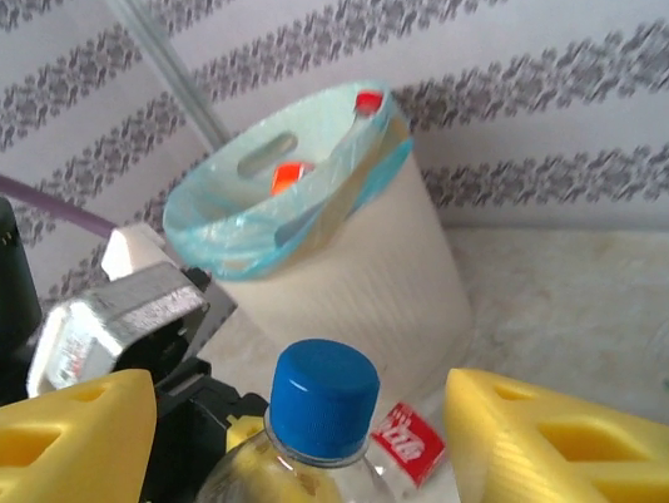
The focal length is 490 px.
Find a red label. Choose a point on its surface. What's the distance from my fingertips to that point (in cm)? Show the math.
Where the fingertips would meet: at (300, 393), depth ≈ 9.3 cm
Red label: at (404, 434), depth ≈ 44.8 cm
Ahead = object depth - fingertip depth = 44.8 - 9.3 = 35.5 cm
Right of the fingertips ≈ 9.7 cm
Down from the fingertips ≈ 17.2 cm
Straight-line distance = sqrt(ahead^2 + right^2 + down^2) = sqrt(35.5^2 + 9.7^2 + 17.2^2) = 40.6 cm
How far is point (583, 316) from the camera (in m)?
0.517
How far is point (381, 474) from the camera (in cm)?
44.2
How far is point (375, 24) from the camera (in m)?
0.615
